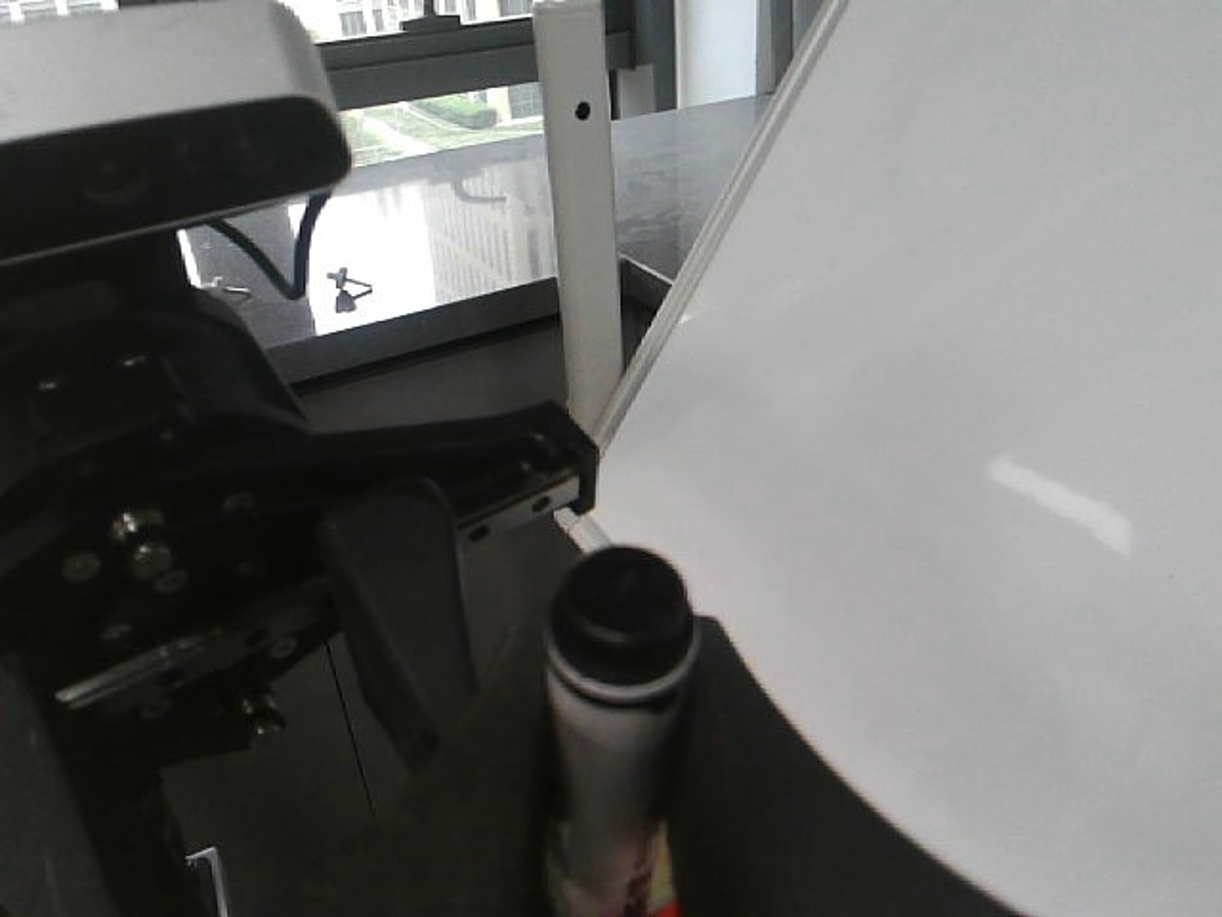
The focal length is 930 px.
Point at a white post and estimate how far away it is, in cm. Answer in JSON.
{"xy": [569, 46], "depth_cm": 50.0}
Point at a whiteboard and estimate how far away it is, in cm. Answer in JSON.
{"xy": [913, 425], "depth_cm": 42.5}
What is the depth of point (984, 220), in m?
0.424
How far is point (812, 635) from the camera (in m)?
0.437
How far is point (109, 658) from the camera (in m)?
0.163
